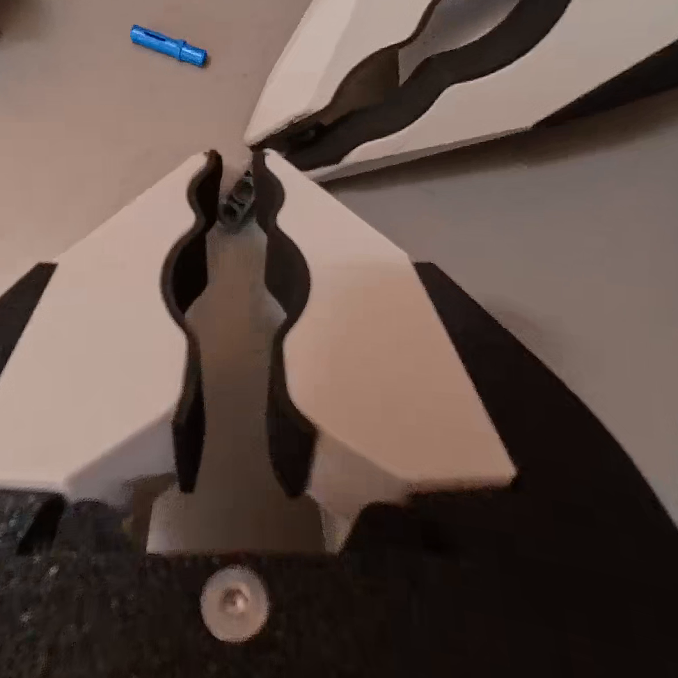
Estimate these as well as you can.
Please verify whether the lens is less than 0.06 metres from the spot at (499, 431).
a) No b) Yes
a

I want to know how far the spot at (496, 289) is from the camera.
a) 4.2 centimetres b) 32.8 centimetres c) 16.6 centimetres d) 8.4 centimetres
c

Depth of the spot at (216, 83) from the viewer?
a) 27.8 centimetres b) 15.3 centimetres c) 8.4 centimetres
b

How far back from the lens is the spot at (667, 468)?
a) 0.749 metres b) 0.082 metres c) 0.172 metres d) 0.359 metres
c

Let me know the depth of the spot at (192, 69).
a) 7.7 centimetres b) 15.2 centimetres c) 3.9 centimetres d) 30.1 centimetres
b

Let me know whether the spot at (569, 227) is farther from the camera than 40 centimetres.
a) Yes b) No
b

